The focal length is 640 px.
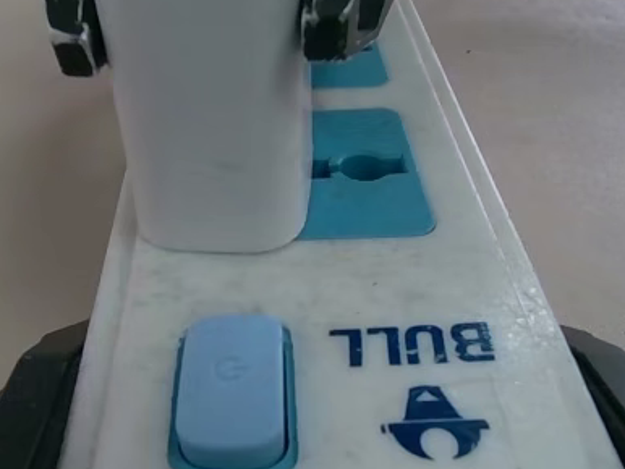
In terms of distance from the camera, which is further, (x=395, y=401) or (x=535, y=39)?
(x=535, y=39)

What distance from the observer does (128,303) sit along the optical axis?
0.257ft

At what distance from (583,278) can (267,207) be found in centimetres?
8.3

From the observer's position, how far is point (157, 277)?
0.08 m

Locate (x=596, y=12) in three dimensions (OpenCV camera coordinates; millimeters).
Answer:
(96, -76, 235)

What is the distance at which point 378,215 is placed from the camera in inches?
3.62

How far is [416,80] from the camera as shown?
12.4cm

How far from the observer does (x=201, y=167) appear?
7.8 centimetres

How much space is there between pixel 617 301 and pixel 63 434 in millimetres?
110

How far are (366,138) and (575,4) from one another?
0.17 meters

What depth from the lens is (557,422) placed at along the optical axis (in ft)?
0.22

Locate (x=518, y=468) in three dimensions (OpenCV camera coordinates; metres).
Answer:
(0.020, 0.023, 0.063)

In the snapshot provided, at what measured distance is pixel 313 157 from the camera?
10.3cm

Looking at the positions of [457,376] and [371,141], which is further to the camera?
[371,141]

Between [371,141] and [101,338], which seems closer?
[101,338]

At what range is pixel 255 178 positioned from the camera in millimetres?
79

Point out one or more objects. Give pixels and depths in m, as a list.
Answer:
- blue switch (232,395): 0.065 m
